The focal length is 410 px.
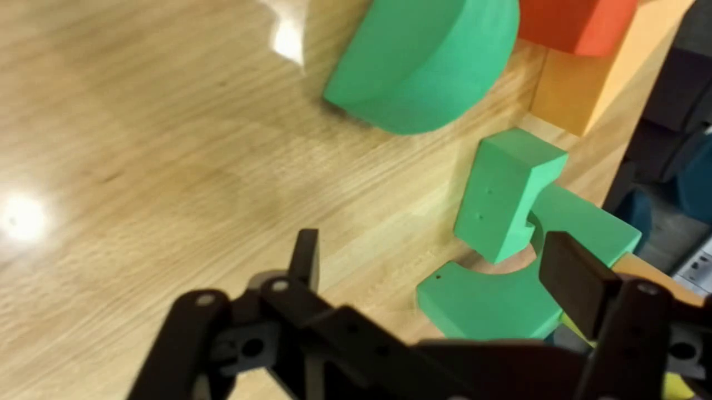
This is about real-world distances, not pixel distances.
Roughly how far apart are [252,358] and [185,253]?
0.07 metres

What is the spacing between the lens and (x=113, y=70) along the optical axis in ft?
0.39

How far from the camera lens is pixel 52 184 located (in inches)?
4.86

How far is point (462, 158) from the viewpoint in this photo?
242mm

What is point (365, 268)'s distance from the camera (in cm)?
24.4

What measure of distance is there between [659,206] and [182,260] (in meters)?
4.67

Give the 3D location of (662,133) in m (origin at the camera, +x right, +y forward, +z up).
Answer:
(2.221, 2.965, 0.488)

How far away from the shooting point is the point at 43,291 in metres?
0.14

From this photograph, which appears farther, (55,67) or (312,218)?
(312,218)

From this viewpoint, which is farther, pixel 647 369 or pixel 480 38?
pixel 480 38

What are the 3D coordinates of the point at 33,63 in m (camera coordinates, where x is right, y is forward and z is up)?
(-0.084, 0.106, 0.036)

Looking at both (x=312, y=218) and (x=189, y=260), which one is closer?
(x=189, y=260)

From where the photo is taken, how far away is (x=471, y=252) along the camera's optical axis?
0.32 m

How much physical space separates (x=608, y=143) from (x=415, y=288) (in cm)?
23.3

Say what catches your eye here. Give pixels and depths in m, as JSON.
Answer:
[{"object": "green arch block", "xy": [489, 305], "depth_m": 0.277}, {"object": "small green notched block", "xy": [500, 195], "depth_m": 0.245}, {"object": "yellow-orange triangle", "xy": [567, 94], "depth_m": 0.233}, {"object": "red block", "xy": [578, 21], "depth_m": 0.178}, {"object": "green half-round", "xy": [429, 60], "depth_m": 0.130}]

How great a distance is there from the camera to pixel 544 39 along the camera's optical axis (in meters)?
0.19

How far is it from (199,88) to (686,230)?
181.12 inches

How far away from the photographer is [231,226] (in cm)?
16.9
